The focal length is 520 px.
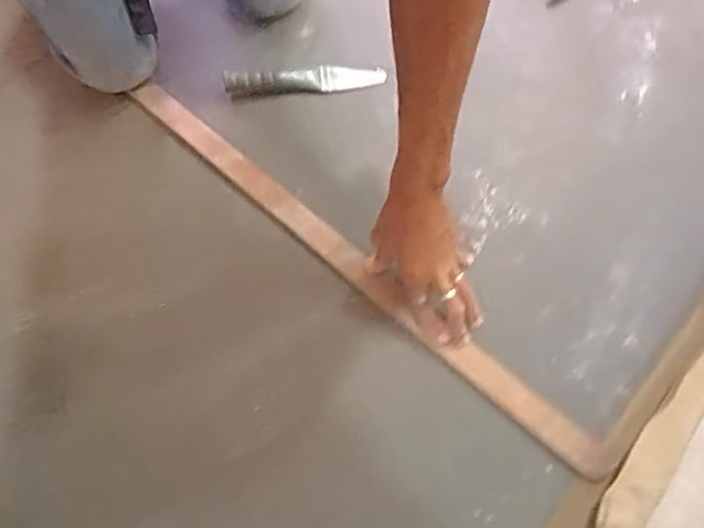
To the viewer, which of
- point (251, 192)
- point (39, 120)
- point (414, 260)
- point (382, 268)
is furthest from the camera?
point (39, 120)

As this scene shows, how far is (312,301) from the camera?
1.903 feet

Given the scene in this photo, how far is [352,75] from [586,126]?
12.00 inches

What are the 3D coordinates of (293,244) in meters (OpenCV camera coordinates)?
(-0.064, -0.021, 0.589)

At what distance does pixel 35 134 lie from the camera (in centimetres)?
67.9

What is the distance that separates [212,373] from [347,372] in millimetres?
140

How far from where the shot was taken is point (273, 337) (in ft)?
1.860

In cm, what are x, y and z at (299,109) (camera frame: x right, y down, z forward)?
(-6.5, -19.5, 67.6)

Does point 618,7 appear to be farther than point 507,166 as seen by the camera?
Yes

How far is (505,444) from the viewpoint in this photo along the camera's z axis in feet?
1.661

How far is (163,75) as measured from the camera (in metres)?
0.736

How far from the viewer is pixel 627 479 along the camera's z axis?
1.398 ft

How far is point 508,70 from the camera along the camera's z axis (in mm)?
698

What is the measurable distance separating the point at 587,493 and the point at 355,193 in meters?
0.393

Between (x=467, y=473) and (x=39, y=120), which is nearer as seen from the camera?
(x=467, y=473)

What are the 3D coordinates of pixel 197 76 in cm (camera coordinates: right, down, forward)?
(-21.5, -26.2, 75.7)

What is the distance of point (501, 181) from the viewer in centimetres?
61.4

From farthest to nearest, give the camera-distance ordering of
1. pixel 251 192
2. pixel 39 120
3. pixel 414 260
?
1. pixel 39 120
2. pixel 251 192
3. pixel 414 260

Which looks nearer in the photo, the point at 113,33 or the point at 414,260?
the point at 414,260

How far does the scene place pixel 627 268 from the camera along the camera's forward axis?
561mm

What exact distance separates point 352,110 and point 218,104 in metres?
0.172

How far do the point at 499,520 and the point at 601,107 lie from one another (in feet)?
1.687

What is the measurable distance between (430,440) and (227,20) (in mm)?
631
